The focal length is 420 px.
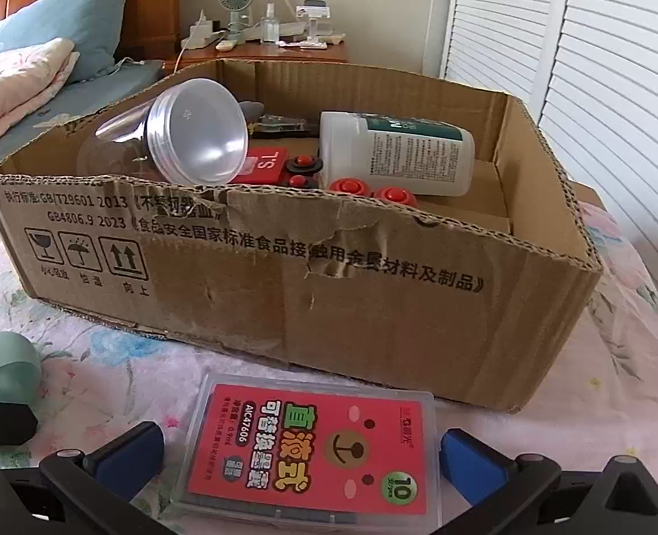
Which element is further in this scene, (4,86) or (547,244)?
(4,86)

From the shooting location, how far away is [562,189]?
0.154 meters

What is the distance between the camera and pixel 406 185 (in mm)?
234

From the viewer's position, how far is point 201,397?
153mm

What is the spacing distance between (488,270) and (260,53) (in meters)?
1.057

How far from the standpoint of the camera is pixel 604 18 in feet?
1.375

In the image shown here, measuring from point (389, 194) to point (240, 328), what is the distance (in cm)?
8.9

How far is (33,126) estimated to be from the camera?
69.8 centimetres

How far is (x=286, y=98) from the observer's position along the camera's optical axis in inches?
13.59

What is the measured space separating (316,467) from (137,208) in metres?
0.106

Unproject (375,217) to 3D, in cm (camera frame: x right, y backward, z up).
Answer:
(1.3, -11.8, 1.4)

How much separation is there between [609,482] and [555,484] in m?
0.012

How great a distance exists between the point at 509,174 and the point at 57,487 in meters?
0.292

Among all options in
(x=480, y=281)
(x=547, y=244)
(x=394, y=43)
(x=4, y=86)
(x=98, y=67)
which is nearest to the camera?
(x=480, y=281)

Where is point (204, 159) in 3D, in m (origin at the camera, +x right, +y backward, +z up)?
(-0.056, -0.186, 0.050)

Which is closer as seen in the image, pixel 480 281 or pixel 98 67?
pixel 480 281

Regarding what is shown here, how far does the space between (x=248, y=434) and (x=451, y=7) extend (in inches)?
55.91

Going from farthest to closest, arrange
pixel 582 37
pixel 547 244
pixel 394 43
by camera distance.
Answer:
pixel 394 43
pixel 582 37
pixel 547 244

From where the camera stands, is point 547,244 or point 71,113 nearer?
point 547,244

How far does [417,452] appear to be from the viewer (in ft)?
0.444

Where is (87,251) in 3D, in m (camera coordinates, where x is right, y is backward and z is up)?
(-0.097, -0.156, 0.009)

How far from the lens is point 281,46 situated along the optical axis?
3.598ft

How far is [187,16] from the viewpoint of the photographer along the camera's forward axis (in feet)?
3.899
